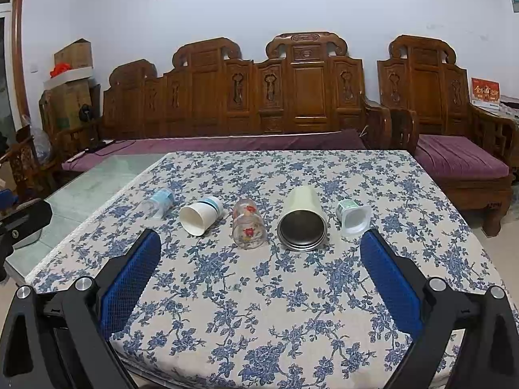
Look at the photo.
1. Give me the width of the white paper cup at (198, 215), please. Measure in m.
0.061
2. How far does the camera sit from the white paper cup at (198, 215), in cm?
48.9
